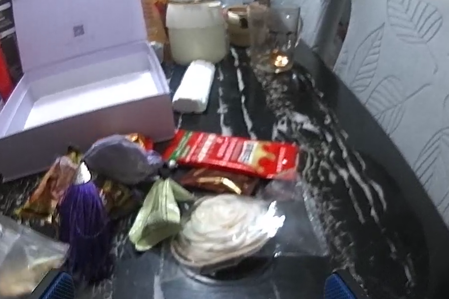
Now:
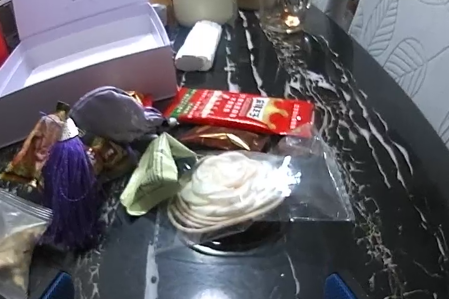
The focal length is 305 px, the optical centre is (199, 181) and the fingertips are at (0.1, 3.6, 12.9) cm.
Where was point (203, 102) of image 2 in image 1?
[198, 146]
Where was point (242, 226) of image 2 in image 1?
[234, 261]
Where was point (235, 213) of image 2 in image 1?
[229, 250]
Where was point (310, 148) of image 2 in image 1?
[293, 192]
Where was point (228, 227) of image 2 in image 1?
[223, 261]
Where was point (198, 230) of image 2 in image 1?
[197, 264]
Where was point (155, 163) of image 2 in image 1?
[160, 206]
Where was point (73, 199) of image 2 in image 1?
[88, 236]
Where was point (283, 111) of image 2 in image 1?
[271, 154]
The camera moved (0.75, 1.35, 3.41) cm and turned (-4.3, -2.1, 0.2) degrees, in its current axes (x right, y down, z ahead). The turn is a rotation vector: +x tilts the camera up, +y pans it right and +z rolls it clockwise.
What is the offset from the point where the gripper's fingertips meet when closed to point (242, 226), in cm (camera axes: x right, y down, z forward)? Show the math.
In image 1: (234, 261)
Lens distortion: too large to triangulate
Depth ~ 16.9 cm
Right of the camera = (x - centre x) * depth / focal length = (242 - 199) * 16.9 / 305 = 2.4 cm
Down from the camera = (y - centre y) * depth / focal length = (226 - 181) * 16.9 / 305 = 2.5 cm
Offset = (right, down, depth) - fingertips = (2.4, 2.5, 16.9) - (0.1, 3.6, 12.9) = (2.3, -1.1, 4.0) cm
Is that point where the fingertips would close? no
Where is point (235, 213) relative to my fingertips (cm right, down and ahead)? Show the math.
In image 1: (229, 250)
Lens distortion: too large to triangulate
Depth ~ 17.4 cm
Right of the camera = (x - centre x) * depth / focal length = (235 - 199) * 17.4 / 305 = 2.1 cm
Down from the camera = (y - centre y) * depth / focal length = (213 - 181) * 17.4 / 305 = 1.8 cm
Offset = (right, down, depth) - fingertips = (2.1, 1.8, 17.4) - (0.1, 3.6, 12.9) = (2.0, -1.8, 4.5) cm
Is that point where the fingertips would close? no
